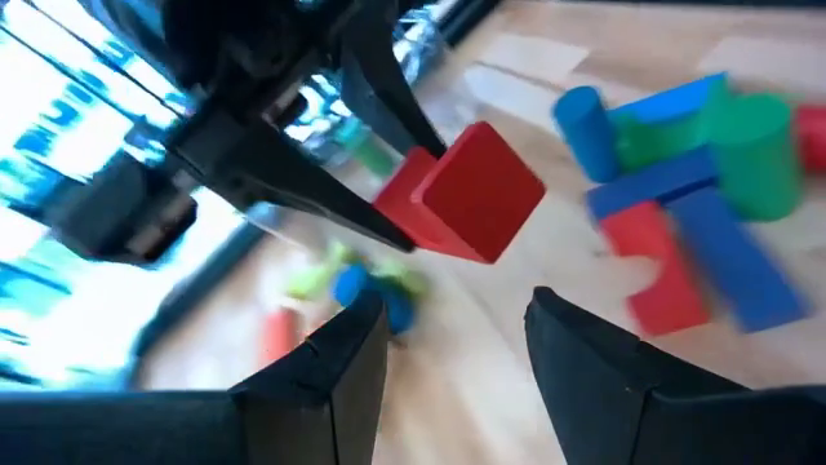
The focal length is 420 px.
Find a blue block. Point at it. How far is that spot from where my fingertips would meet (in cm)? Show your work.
Where the fingertips would meet: pixel (455, 309), depth ≈ 11.0 cm
Blue block: pixel (744, 275), depth ≈ 18.5 cm
Forward = object depth − fingertip depth = 18.5 − 11.0 = 7.5 cm
Right of the fingertips ≈ 13.6 cm
Down from the fingertips ≈ -0.2 cm
Distance = √(forward² + right² + down²) = √(7.5² + 13.6² + (-0.2)²) = 15.5 cm
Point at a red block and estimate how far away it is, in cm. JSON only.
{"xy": [669, 310], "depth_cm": 19.1}
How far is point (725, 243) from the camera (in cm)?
19.7
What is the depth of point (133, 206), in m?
0.148
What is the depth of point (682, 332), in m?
0.202
